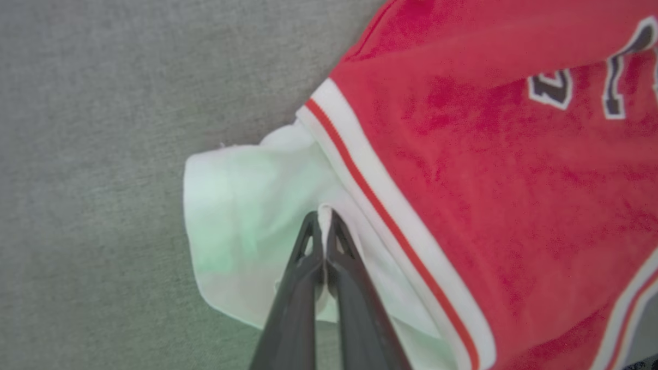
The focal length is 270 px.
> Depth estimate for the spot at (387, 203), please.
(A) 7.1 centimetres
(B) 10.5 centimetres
B
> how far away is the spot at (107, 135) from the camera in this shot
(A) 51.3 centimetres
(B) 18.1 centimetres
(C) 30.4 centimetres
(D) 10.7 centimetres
D
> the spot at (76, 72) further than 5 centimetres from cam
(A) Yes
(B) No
A
